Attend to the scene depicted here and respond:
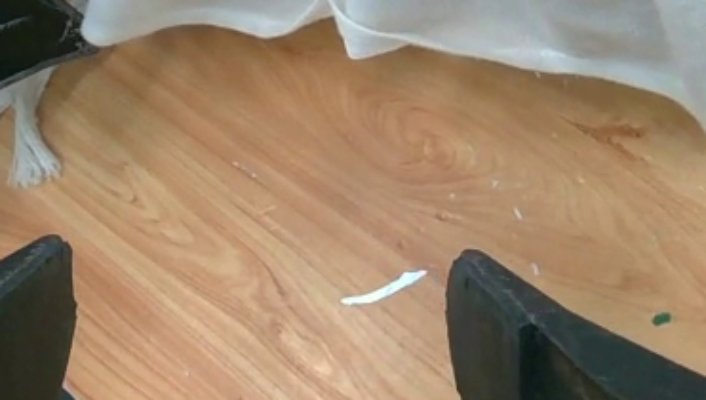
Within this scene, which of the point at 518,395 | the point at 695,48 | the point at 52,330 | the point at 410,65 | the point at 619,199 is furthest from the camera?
the point at 410,65

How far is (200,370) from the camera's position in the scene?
12.66 inches

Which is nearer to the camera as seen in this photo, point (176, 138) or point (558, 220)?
point (558, 220)

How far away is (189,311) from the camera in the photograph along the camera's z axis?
12.96 inches

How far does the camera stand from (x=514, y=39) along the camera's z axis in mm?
253

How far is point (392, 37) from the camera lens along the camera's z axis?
257 mm

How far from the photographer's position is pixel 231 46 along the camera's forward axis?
13.95 inches

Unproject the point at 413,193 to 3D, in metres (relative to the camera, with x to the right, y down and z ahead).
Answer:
(0.023, -0.003, 0.316)

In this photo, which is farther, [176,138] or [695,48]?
[176,138]

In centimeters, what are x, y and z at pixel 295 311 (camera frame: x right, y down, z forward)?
(-2.3, 4.3, 31.7)

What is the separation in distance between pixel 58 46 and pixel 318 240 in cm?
13.8

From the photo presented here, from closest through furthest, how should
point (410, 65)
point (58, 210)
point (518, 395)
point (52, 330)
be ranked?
point (518, 395) → point (52, 330) → point (410, 65) → point (58, 210)

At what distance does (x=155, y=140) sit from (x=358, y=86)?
0.094 metres

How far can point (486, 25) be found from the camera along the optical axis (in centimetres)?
25.0

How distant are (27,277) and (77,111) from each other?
0.864 feet

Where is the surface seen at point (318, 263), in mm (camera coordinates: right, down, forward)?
(-14, 24, 319)

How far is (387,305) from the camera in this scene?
30.8 centimetres

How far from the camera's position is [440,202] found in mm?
312

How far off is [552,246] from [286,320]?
0.103 m

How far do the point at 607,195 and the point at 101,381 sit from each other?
0.692 ft

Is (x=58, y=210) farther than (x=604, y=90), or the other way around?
(x=58, y=210)

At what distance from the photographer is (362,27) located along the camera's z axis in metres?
0.257

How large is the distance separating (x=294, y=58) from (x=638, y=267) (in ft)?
0.520
